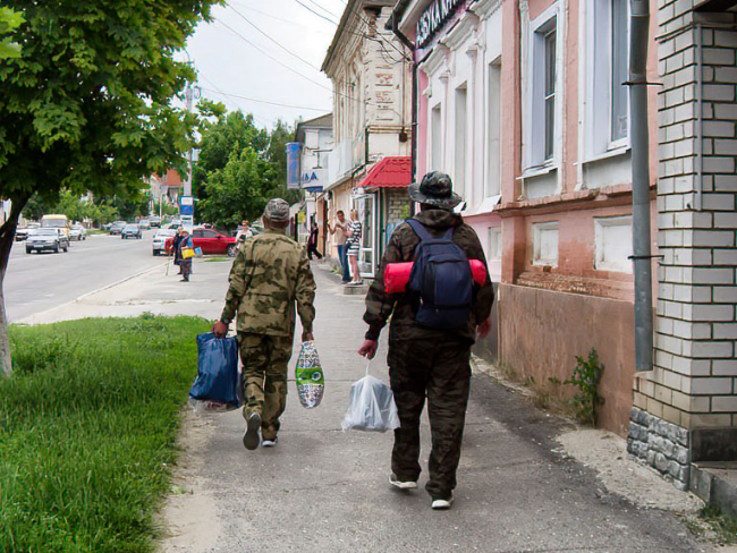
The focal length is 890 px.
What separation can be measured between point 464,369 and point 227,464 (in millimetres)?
1736

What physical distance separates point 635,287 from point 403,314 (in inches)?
61.8

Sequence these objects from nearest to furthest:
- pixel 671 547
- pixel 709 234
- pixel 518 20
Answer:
pixel 671 547 → pixel 709 234 → pixel 518 20

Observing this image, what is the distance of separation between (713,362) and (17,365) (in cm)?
590

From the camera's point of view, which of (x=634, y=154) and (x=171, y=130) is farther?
(x=171, y=130)

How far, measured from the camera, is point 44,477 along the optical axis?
419 cm

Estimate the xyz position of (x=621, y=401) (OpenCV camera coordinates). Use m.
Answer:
(1.74, 0.86, 6.12)

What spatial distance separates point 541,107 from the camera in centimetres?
869

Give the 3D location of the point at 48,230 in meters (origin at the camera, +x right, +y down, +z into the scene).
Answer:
(-16.62, -2.39, 45.90)

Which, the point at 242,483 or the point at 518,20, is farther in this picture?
the point at 518,20

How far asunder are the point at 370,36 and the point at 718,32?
21.3 m

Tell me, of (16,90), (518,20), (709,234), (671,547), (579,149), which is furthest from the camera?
(518,20)

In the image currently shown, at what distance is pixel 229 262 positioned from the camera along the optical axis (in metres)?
35.9

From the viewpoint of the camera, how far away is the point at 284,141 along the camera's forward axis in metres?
67.3

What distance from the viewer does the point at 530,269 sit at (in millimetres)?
8850

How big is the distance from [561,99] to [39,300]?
47.0ft

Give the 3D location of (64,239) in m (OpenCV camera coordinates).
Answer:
(-17.14, -2.08, 49.81)

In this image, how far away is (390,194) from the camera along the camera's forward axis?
22150 mm

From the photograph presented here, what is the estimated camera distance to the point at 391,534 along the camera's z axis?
14.2 feet

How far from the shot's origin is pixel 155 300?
18545mm

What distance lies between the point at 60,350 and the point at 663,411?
5806 mm

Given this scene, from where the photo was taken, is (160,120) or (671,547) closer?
(671,547)

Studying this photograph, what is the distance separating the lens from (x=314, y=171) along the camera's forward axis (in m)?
37.9
